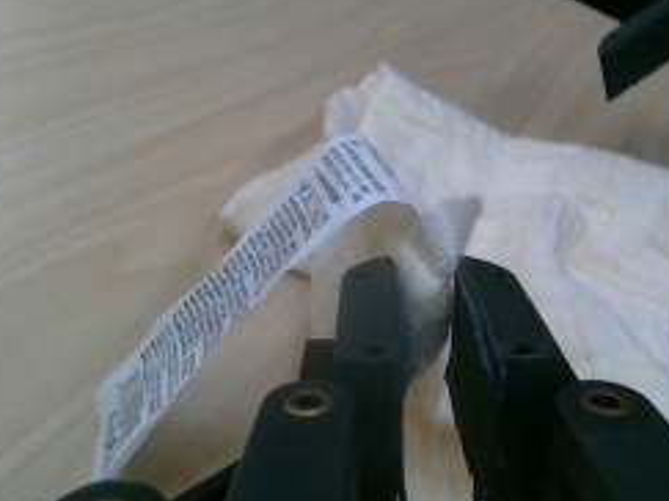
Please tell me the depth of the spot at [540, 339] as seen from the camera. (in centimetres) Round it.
7 centimetres from the camera.
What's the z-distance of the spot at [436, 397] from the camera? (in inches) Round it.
6 inches, roughly.
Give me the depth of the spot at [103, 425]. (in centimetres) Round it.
It's 13 centimetres away.
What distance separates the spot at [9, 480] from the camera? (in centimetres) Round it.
Estimated at 12 centimetres.
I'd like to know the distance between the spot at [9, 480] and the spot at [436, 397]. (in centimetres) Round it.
My estimate is 10 centimetres.
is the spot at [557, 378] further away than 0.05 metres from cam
Yes.
